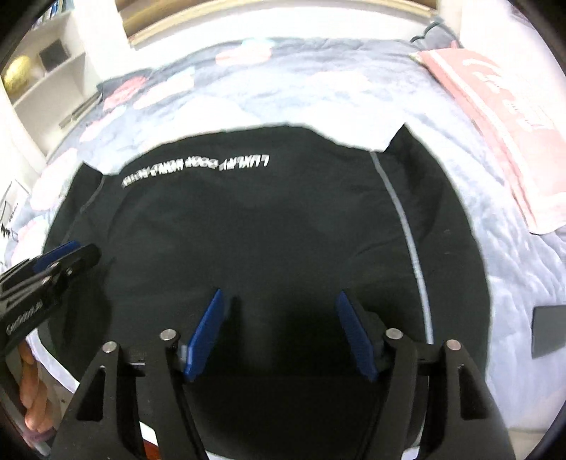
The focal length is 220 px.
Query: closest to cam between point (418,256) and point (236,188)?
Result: point (418,256)
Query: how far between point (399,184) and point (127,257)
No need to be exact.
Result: 25 cm
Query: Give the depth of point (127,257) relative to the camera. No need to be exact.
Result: 16 cm
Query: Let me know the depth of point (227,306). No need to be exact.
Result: 13 cm
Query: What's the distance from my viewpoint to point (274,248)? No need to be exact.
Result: 15 cm
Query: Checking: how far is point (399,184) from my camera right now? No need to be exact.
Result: 18 cm
